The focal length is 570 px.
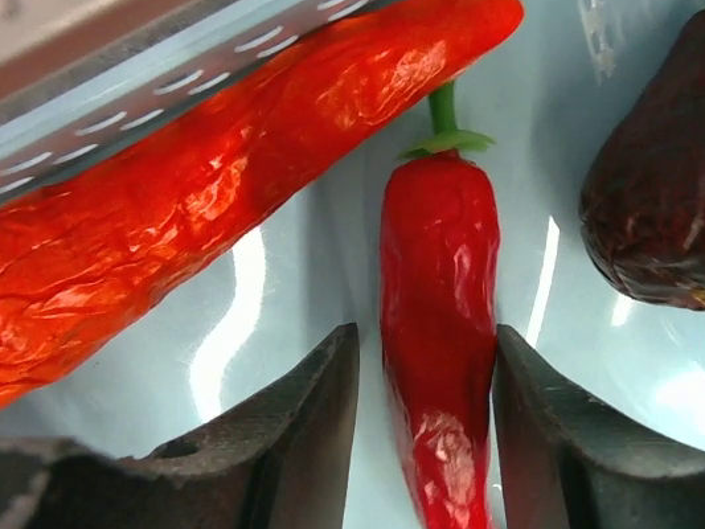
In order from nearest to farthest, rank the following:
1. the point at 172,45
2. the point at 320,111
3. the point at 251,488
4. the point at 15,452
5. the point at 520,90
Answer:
the point at 15,452
the point at 251,488
the point at 172,45
the point at 320,111
the point at 520,90

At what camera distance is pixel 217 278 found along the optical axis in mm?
147

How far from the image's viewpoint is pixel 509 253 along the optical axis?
0.468 ft

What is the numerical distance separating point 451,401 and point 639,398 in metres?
0.070

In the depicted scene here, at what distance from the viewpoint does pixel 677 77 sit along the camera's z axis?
11.0cm

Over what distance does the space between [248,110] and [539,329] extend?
0.093 m

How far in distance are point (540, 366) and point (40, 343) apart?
95 millimetres

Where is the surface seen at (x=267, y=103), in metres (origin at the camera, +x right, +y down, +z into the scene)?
(-0.015, -0.030, 0.109)

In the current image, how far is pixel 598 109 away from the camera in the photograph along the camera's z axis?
0.130m

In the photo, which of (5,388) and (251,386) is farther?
(251,386)

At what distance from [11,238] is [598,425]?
108mm

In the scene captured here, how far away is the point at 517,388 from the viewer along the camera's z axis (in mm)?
98

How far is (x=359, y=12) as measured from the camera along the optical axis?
112 millimetres

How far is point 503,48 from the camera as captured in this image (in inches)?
4.98

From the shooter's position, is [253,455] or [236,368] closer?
[253,455]

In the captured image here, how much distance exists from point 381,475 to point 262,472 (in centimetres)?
11.1

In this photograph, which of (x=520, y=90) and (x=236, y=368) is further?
(x=236, y=368)

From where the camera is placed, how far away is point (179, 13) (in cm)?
6.7

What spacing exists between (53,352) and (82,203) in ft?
0.097

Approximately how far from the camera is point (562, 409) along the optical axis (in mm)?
86

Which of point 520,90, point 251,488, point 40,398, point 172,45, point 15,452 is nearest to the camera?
point 15,452

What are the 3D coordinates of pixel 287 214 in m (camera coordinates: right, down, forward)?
(-0.015, -0.012, 0.141)

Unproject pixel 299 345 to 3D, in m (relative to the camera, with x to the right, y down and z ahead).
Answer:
(-0.013, 0.021, 0.153)
